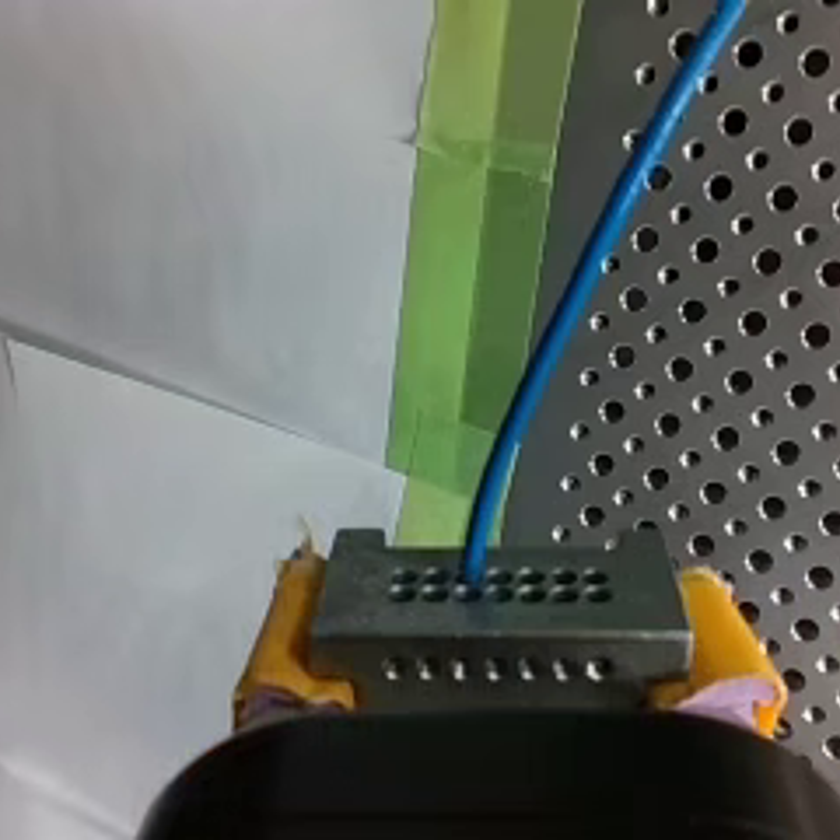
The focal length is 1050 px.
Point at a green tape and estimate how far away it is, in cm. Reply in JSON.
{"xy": [502, 43], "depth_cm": 34.9}
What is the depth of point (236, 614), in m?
0.462
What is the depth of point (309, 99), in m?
0.379
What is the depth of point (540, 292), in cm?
36.7
